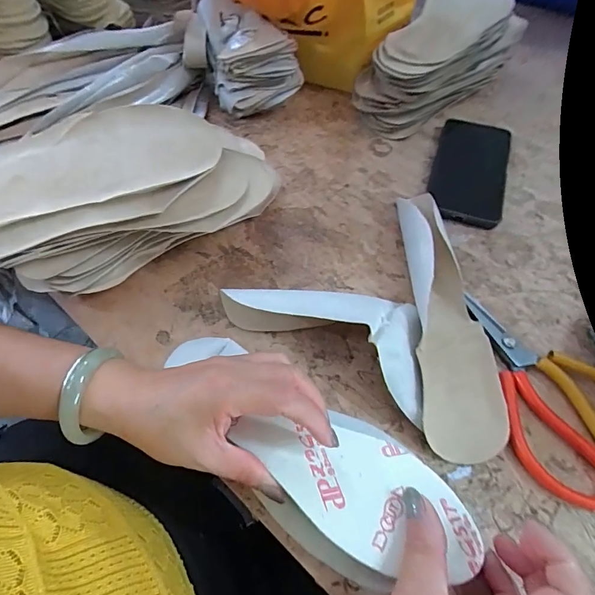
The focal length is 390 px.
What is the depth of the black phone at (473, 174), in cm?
44.5
